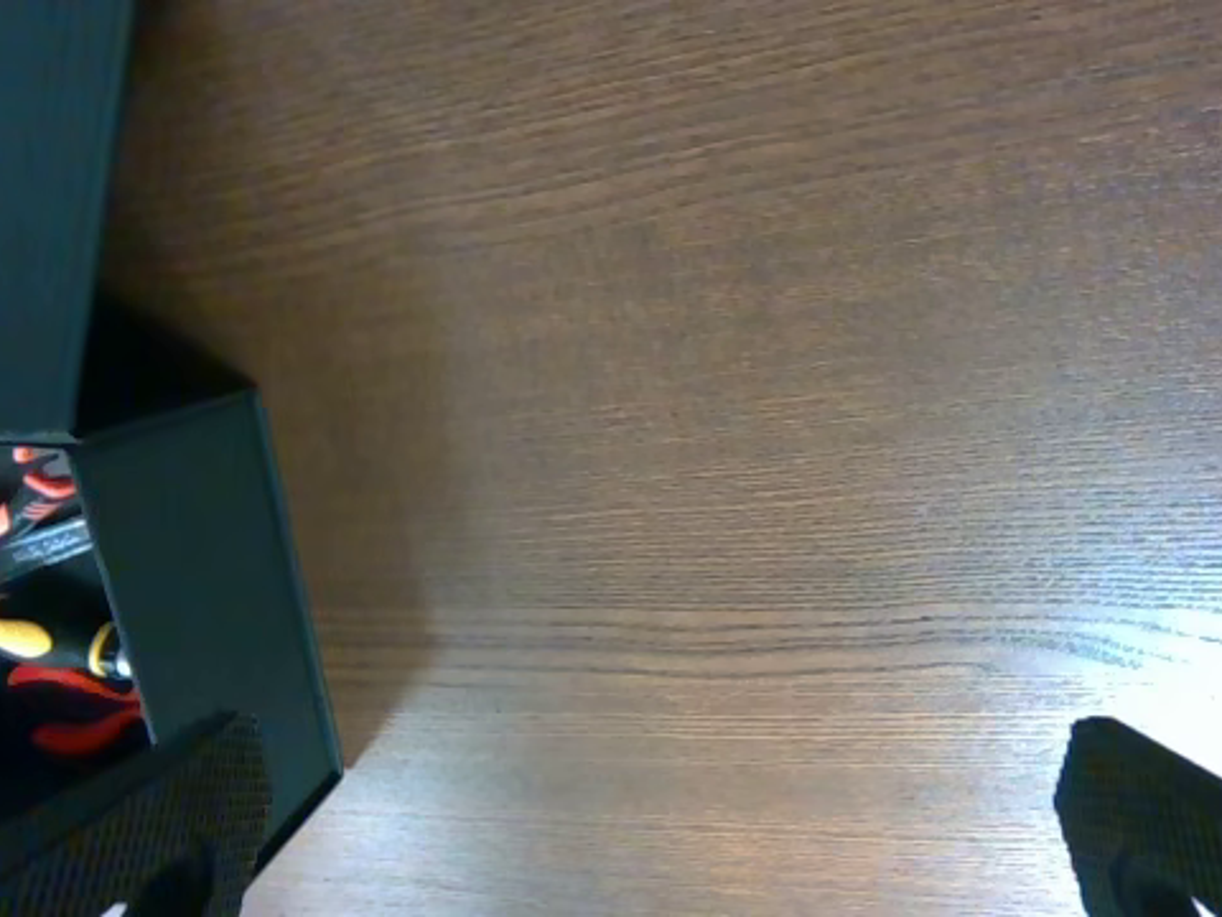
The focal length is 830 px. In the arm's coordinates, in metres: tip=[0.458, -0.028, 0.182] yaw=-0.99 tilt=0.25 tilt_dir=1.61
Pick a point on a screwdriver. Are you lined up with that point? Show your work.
Screwdriver: pixel (34, 632)
Where the gripper would land: (787, 396)
Gap right in the picture ~ -0.307 m
Gap up in the picture ~ -0.114 m
Picture right, in the arm's axes = (cos(yaw), sin(yaw)) = (cos(-0.99), sin(-0.99)) = (0.549, -0.836)
Picture up, in the arm's axes = (-sin(yaw), cos(yaw)) = (0.836, 0.549)
Move = gap right * picture right + gap up * picture up = -0.307 * (0.549, -0.836) + (-0.114) * (0.836, 0.549) = (-0.264, 0.194) m
New position = tip + move = (0.458, -0.028) + (-0.264, 0.194) = (0.194, 0.166) m
Distance to move = sqrt((-0.264)**2 + 0.194**2) = 0.328 m
Lined up (within 0.02 m)? 0.328 >= 0.02, so no
